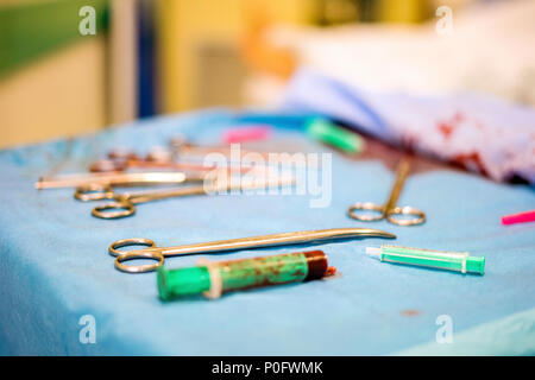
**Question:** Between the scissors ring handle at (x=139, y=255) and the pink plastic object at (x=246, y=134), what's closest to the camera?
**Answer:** The scissors ring handle.

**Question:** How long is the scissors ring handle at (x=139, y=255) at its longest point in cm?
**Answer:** 3.2 cm.

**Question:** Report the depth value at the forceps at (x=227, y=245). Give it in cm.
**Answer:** 62.7 cm.

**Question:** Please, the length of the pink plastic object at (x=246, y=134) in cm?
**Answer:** 5.0 cm.

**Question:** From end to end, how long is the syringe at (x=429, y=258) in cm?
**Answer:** 8.1 cm.

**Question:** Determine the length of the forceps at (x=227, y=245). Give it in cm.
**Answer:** 19.9 cm.

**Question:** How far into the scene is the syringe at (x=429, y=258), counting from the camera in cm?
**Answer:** 61.6 cm.

